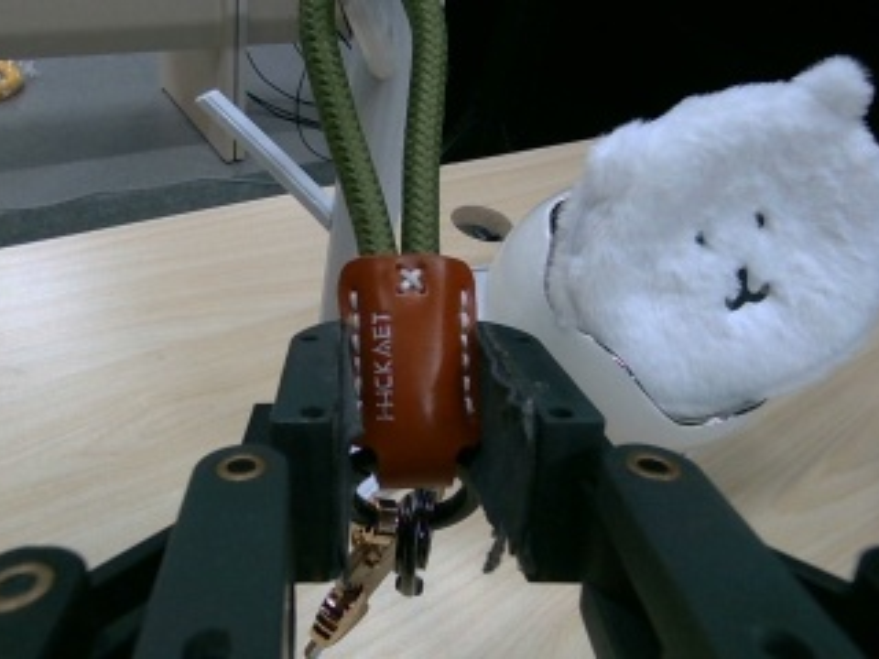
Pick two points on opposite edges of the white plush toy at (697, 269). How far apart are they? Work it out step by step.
True span ≈ 12.2 cm
Opposite edges: (656, 121), (738, 412)
Span in pixels = √((738 − 656)² + (412 − 121)²) = 302 px
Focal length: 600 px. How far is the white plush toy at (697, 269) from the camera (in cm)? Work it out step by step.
Distance = focal length × true span ÷ span in pixels = 600 × 12.2 ÷ 302 = 24.2 cm
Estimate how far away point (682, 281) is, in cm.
23.2
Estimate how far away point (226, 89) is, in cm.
168.1
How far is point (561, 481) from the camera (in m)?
0.074
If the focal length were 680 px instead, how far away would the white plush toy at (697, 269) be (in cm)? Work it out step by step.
Distance = focal length × true span ÷ span in pixels = 680 × 12.2 ÷ 302 = 27.5 cm
